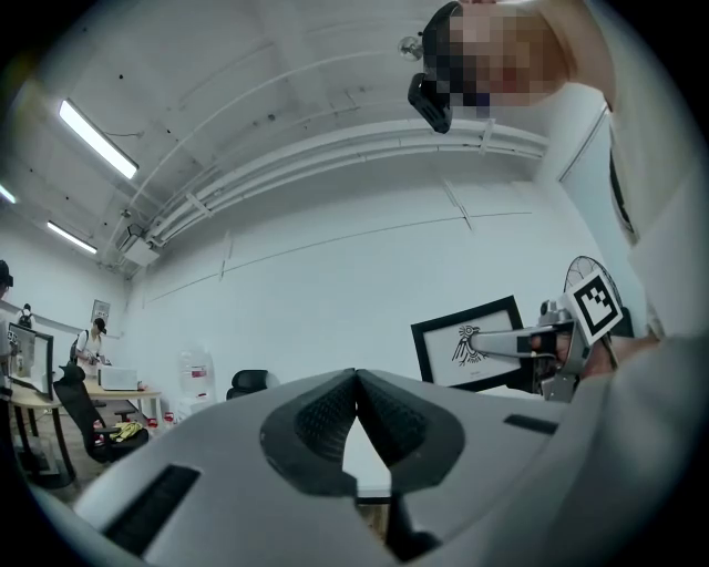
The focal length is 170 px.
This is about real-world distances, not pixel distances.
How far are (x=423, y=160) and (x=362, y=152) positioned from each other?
2.891 feet

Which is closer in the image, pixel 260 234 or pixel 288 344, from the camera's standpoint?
pixel 288 344

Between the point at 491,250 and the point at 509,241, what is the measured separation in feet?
0.77

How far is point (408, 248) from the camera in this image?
4.138ft

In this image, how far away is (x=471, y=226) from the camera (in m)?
1.23

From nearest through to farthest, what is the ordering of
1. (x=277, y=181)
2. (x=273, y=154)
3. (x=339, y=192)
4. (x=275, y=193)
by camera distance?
(x=273, y=154), (x=277, y=181), (x=339, y=192), (x=275, y=193)

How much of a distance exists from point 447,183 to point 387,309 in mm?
1418

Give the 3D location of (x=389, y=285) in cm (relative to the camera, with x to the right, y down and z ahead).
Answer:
(24.4, 0.1, 119.4)

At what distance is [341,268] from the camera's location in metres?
1.31

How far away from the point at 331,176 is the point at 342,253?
1073 mm

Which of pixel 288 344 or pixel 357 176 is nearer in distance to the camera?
pixel 288 344

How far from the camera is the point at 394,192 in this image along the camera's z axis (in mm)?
1481

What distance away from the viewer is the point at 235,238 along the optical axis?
67.35 inches

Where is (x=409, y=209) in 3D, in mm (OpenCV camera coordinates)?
(477, -669, 1381)

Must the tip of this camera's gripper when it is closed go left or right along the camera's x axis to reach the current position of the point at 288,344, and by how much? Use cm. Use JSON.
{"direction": "left", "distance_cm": 51.9}

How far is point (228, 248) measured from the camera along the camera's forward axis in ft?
5.52

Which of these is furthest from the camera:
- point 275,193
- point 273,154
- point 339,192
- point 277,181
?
point 275,193

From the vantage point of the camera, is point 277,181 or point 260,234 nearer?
point 277,181

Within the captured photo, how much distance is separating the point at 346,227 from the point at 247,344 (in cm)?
134.1

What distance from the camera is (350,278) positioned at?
126.6 centimetres

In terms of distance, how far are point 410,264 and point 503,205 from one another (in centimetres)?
120.6

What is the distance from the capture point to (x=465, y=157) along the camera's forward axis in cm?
152.5

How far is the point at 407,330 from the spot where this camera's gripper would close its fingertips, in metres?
1.05

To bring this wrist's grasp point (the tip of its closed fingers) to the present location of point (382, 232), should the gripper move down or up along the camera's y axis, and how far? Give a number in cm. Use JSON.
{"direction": "up", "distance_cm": 49.5}

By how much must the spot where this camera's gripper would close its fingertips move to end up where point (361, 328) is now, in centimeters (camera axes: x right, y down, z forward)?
(3.4, 24.6, 102.3)

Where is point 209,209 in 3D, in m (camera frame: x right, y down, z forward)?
(-1.616, -0.837, 1.424)

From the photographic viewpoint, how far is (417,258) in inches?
48.05
